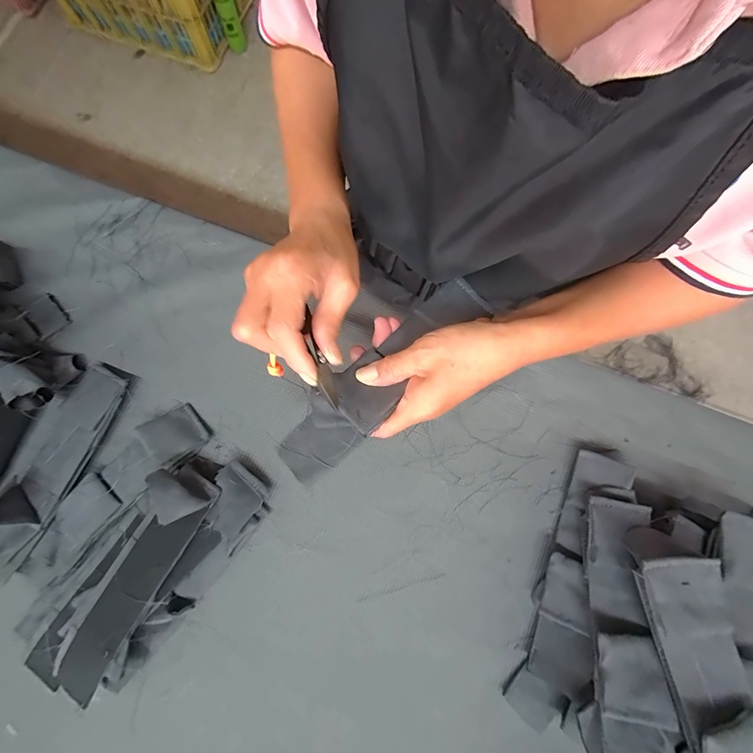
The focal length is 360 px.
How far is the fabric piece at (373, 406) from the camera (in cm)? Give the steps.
Opposite edges: (287, 466), (470, 285)
Actual size ~ 19.3 cm
Size in pixels = sqrt((470 - 287)**2 + (466 - 285)**2) = 257 px
Depth = focal length * actual size / size in pixels = 360 * 19.3 / 257 = 27.0 cm
